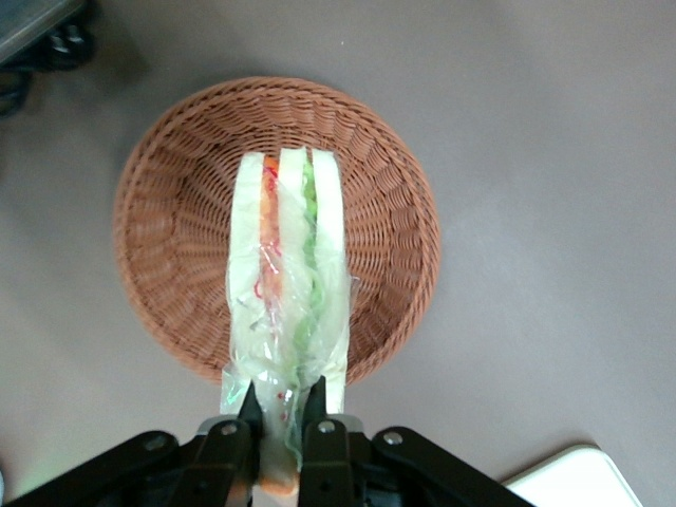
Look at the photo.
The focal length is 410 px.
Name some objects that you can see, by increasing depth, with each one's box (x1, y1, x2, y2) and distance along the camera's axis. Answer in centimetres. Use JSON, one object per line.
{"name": "brown wicker basket", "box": [114, 77, 439, 382], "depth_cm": 39.5}
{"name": "white tray", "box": [505, 446, 642, 507], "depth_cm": 47.6}

